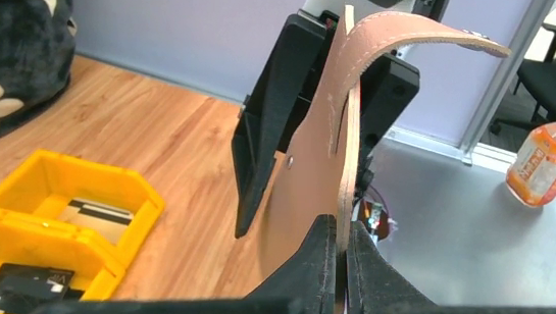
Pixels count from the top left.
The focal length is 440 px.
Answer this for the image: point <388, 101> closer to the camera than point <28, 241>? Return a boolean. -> True
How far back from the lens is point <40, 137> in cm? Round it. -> About 79 centimeters
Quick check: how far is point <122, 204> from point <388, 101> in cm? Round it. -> About 53 centimeters
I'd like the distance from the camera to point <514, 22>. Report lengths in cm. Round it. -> About 75 centimeters
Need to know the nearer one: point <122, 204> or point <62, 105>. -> Point <122, 204>
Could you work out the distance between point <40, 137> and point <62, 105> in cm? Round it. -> About 9 centimeters
